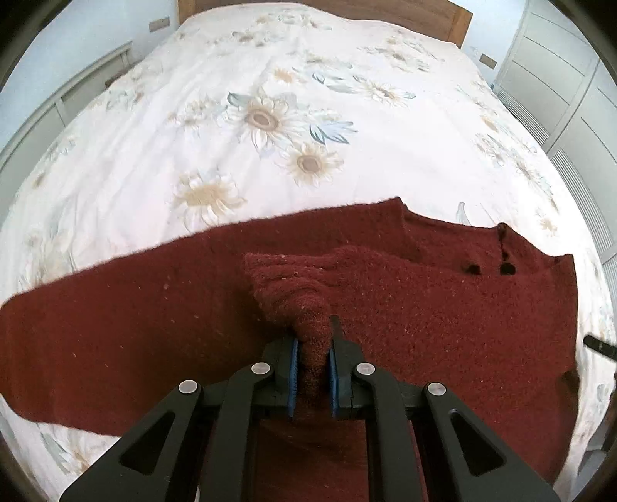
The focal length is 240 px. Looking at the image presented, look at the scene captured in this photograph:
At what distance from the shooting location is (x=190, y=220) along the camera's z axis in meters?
0.21

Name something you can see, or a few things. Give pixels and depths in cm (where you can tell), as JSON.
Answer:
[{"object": "dark red knitted sweater", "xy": [443, 316], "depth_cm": 16.4}, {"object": "white duvet", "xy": [269, 115], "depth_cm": 29.8}, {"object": "wooden headboard", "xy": [424, 12]}]

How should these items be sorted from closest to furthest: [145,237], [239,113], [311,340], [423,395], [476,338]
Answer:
[423,395]
[311,340]
[476,338]
[145,237]
[239,113]

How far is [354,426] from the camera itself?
4.66 inches

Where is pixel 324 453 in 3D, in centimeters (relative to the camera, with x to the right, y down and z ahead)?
(0.9, 12.0, 11.3)

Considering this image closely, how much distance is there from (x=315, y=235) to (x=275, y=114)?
9.10 inches

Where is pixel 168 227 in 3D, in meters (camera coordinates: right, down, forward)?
(-0.138, -0.033, 0.201)

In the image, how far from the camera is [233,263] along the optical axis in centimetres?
17.2

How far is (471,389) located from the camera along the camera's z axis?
0.14 m

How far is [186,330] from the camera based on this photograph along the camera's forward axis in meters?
0.14

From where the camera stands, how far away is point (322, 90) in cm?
35.8

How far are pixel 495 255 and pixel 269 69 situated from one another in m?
0.55

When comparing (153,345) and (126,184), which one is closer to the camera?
(153,345)

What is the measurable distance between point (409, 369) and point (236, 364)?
0.11 metres

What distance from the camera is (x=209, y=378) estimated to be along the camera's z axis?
126mm

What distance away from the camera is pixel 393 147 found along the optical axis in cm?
29.1

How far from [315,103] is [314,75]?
0.503 ft

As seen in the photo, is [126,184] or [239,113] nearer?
[126,184]
